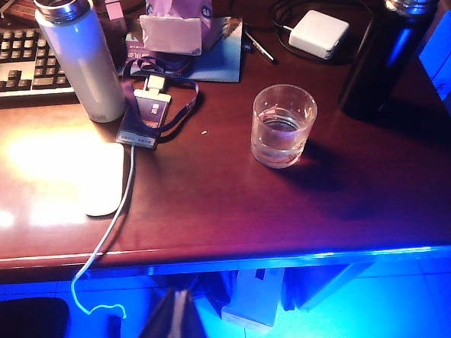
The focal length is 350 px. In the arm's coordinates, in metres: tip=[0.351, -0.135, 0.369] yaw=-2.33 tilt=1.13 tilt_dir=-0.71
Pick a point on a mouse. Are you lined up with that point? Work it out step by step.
Mouse: pixel (104, 179)
Where the gripper would land, going straight down: below the image
Gap right in the image ≈ -0.170 m
Gap up in the image ≈ 0.226 m
Image right, in the arm's axes = (cos(yaw), sin(yaw)) = (cos(-2.33), sin(-2.33)) = (-0.688, -0.725)
Image up, in the arm's axes = (-sin(yaw), cos(yaw)) = (0.725, -0.688)
Move = gap right * image right + gap up * image up = -0.170 * (-0.688, -0.725) + 0.226 * (0.725, -0.688) = (0.281, -0.032) m
Goal = tip + move = (0.351, -0.135) + (0.281, -0.032) = (0.632, -0.167) m
Distance to move = sqrt(0.281^2 + (-0.032)^2) = 0.283 m
Lined up (within 0.02 m)? 0.283 >= 0.02, so no
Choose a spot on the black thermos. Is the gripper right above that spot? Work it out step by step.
Black thermos: pixel (386, 45)
Where the gripper would land, going straight down: below the image
Gap right in the image ≈ 0.198 m
Gap up in the image ≈ 0.334 m
Image right, in the arm's axes = (cos(yaw), sin(yaw)) = (cos(-2.33), sin(-2.33)) = (-0.688, -0.725)
Image up, in the arm's axes = (-sin(yaw), cos(yaw)) = (0.725, -0.688)
Move = gap right * image right + gap up * image up = 0.198 * (-0.688, -0.725) + 0.334 * (0.725, -0.688) = (0.106, -0.373) m
Goal = tip + move = (0.351, -0.135) + (0.106, -0.373) = (0.457, -0.508) m
Distance to move = sqrt(0.106^2 + (-0.373)^2) = 0.388 m
Lined up (within 0.02 m)? 0.388 >= 0.02, so no
